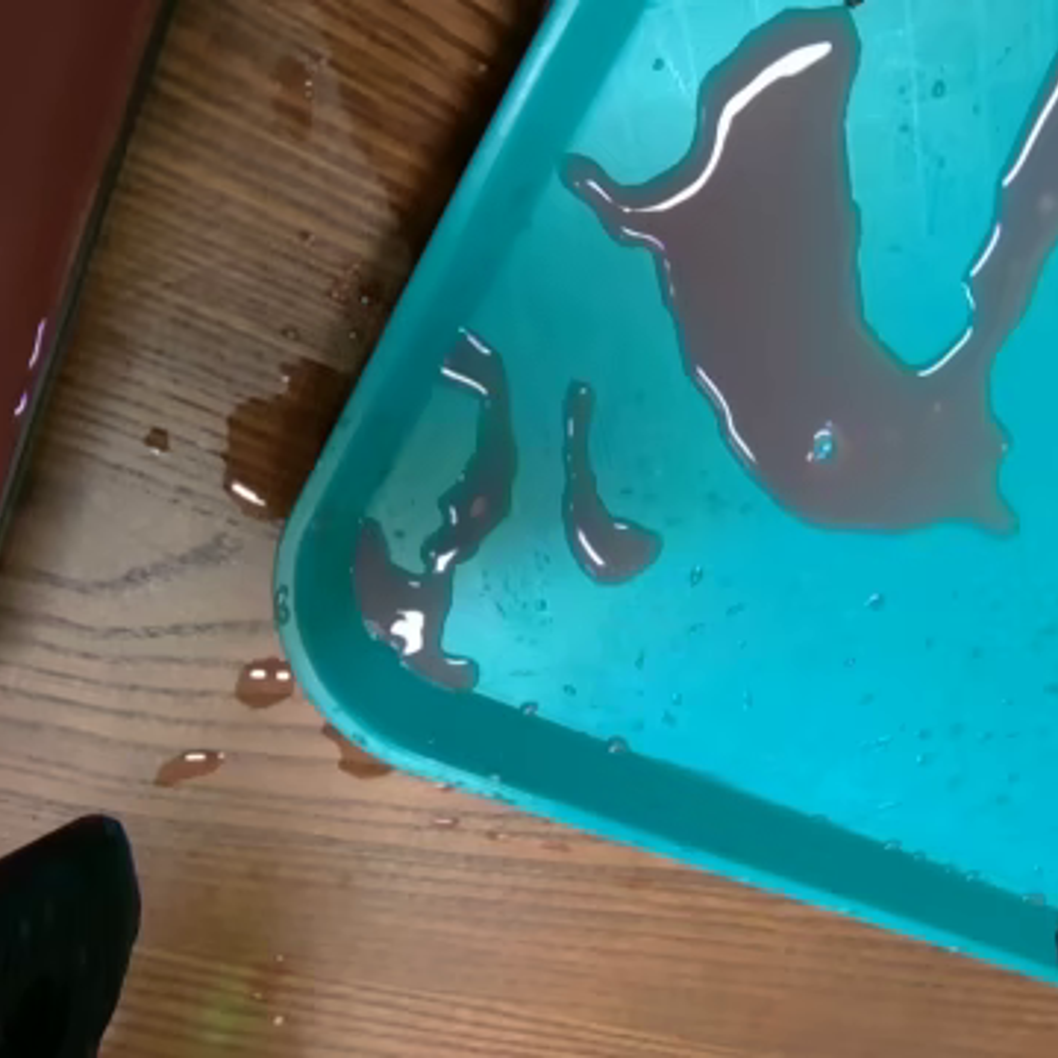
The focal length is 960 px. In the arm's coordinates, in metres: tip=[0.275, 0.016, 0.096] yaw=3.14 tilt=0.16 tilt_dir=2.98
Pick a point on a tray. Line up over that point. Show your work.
Tray: pixel (841, 686)
Going straight down, the gripper lands at: (509, 454)
Offset right in the image ≈ 0.078 m
Offset up in the image ≈ -0.065 m
Image right, in the arm's axes = (cos(yaw), sin(yaw)) = (cos(3.14), sin(3.14)) = (-1.000, 0.002)
Image up, in the arm's axes = (-sin(yaw), cos(yaw)) = (-0.002, -1.000)
Move = offset right × image right + offset up × image up = 0.078 × (-1.000, 0.002) + (-0.065) × (-0.002, -1.000) = (-0.078, 0.065) m
Goal = tip + move = (0.275, 0.016) + (-0.078, 0.065) = (0.197, 0.081) m
Length of the move = √((-0.078)² + 0.065²) = 0.102 m
Lined up already (within 0.02 m)? 0.102 ≥ 0.02, so no
